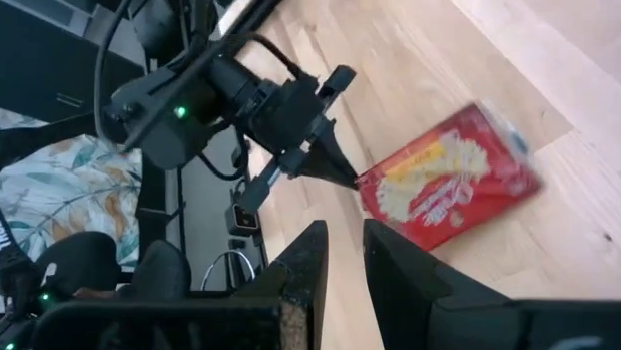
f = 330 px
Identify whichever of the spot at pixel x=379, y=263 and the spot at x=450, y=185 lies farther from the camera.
spot at x=450, y=185
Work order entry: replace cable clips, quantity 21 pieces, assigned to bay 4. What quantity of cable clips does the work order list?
The work order lists 21 pieces.
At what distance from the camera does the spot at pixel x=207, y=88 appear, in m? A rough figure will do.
0.29
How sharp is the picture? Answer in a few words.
Somewhat blurry and soft.
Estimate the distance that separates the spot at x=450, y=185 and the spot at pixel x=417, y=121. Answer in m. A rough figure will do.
0.12
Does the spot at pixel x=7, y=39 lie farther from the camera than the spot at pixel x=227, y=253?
yes
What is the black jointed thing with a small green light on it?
It is a robot arm.
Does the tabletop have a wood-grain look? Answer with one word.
Yes
